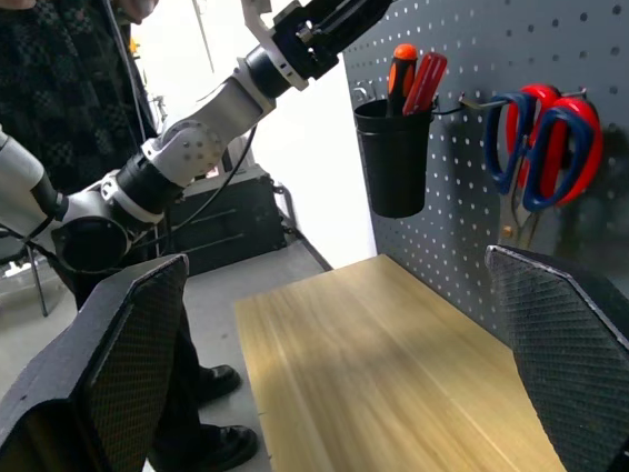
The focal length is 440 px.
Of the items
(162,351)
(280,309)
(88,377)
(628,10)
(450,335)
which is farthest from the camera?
(280,309)

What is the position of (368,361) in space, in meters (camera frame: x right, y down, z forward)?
(0.064, 0.151, 0.530)

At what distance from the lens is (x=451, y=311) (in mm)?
591

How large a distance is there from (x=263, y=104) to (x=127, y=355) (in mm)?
356

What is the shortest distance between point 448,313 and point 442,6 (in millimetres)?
366

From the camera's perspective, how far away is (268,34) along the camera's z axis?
1.168ft

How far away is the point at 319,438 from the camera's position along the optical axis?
1.415 feet

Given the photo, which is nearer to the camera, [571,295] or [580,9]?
[571,295]

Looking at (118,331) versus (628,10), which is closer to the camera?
(118,331)

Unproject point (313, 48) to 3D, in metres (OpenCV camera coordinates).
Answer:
(-0.001, -0.156, 0.365)

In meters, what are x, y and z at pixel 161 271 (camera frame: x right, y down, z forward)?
(-0.030, 0.007, 0.086)

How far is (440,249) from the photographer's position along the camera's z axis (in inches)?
24.74

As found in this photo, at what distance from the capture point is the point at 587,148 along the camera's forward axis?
0.29m

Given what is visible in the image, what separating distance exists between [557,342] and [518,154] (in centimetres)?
29.4

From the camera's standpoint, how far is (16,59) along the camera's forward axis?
26.74 inches

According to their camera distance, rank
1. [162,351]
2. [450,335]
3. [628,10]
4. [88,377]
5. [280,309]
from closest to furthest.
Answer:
[88,377] < [162,351] < [628,10] < [450,335] < [280,309]

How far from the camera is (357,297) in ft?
2.25

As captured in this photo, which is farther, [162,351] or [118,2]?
[118,2]

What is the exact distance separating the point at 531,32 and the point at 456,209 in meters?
0.23

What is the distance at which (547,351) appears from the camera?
0.269 ft

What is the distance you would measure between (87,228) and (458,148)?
15.52 inches

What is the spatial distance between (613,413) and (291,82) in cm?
35.3

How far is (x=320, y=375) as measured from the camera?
0.52 m
